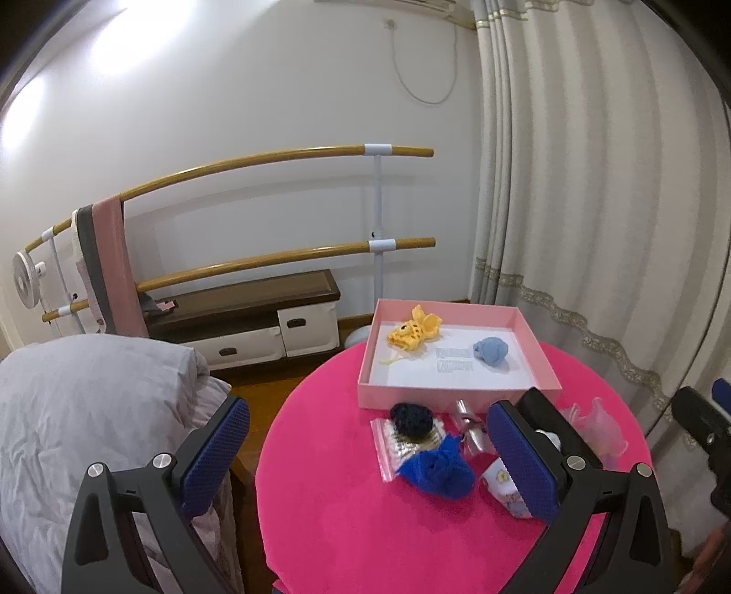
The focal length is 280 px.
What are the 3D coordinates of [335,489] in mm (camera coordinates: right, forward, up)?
(-32, 296, -225)

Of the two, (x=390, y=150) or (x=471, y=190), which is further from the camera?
(x=471, y=190)

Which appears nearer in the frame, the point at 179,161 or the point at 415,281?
the point at 179,161

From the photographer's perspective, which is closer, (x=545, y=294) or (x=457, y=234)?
(x=545, y=294)

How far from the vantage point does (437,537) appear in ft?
0.757

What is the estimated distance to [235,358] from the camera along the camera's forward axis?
1.677 m

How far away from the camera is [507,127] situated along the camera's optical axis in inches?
50.16

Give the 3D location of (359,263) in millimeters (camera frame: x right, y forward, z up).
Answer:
(-13, 2021, 297)

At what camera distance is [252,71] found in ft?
3.959

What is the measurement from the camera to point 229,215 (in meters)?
1.629

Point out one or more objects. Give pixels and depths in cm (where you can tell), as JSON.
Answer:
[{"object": "light blue soft ball", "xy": [491, 351], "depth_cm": 46.3}, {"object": "grey duvet", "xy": [92, 411]}, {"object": "navy pompom", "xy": [411, 418]}, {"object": "yellow crochet toy", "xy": [414, 330], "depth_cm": 53.3}, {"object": "ballet barre", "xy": [274, 160], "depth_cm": 131.7}, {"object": "small metal bottle", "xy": [471, 425]}]

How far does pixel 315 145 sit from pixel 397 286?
122.1 centimetres

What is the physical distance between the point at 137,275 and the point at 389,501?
2.171 m

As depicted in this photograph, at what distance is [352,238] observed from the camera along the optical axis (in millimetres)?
1922

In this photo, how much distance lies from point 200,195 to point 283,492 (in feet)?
5.875

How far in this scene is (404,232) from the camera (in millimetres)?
2024

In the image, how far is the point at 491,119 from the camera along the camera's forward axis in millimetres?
1382

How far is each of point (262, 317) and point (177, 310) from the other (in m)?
0.561
